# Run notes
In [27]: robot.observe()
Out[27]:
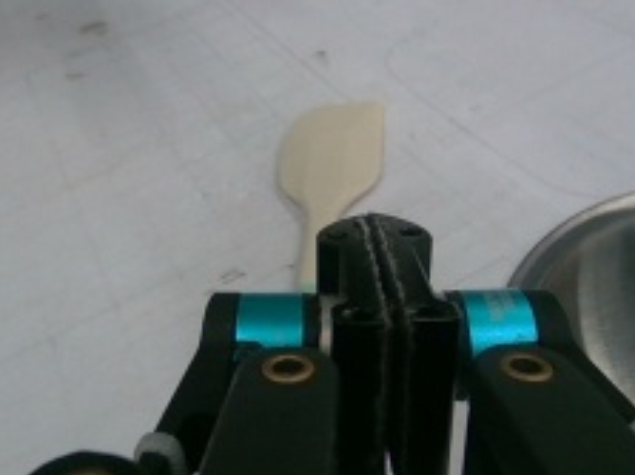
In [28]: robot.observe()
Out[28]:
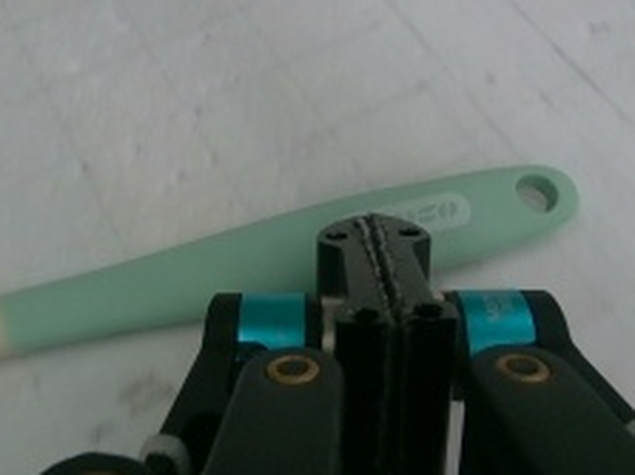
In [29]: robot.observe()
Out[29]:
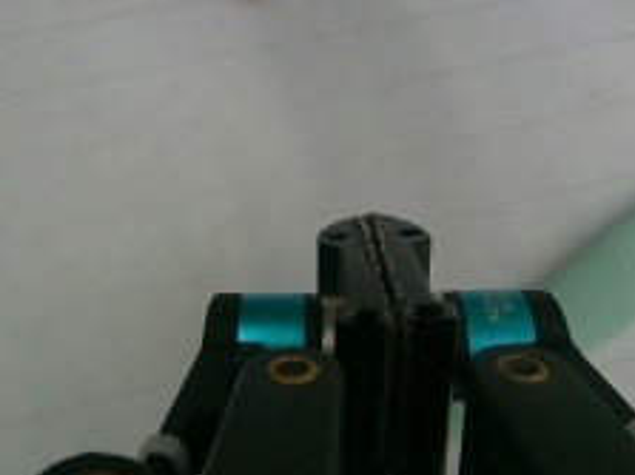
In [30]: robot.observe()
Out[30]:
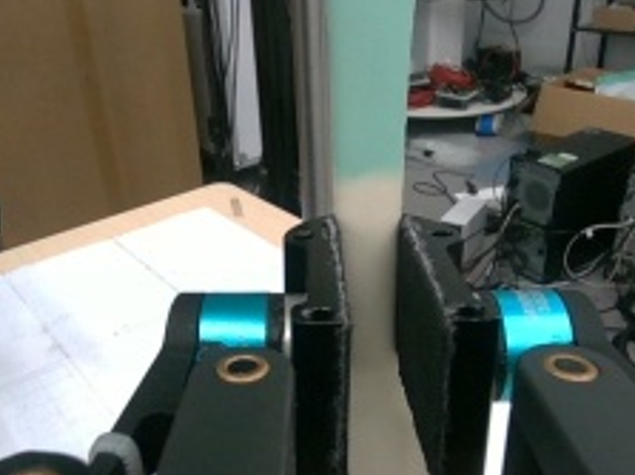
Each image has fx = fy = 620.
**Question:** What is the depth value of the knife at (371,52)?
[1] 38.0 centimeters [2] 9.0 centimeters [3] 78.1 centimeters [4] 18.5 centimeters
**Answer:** [2] 9.0 centimeters

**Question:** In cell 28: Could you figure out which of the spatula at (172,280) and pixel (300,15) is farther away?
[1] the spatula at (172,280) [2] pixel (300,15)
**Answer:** [2] pixel (300,15)

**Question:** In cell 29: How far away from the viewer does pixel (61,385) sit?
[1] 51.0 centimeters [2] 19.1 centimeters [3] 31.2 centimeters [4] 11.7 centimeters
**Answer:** [4] 11.7 centimeters

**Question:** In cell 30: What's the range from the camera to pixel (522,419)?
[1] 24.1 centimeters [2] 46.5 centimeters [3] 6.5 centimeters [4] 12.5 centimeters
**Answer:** [3] 6.5 centimeters

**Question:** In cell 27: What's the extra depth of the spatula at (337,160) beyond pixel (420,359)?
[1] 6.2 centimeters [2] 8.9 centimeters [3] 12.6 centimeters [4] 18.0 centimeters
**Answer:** [4] 18.0 centimeters

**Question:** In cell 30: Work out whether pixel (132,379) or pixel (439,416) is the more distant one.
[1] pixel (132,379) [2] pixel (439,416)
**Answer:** [1] pixel (132,379)

